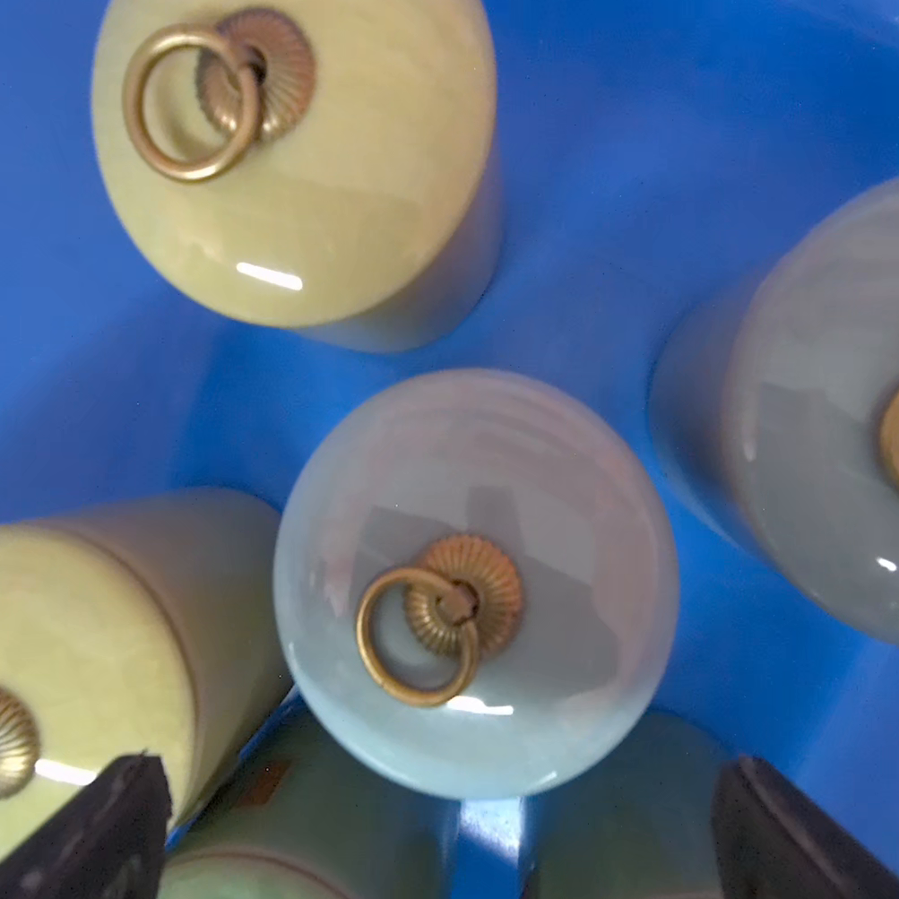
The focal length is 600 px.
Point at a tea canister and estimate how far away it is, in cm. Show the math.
Location: (292, 68)
Edges: (94, 132), (494, 132)
Apparent size = 494 - 94 = 400 px
Actual size ~ 7.9 cm
Depth = focal length * actual size / apparent size = 600 * 7.9 / 400 = 11.8 cm
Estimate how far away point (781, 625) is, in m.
0.196
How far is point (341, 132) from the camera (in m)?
0.115
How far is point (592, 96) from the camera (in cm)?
19.4
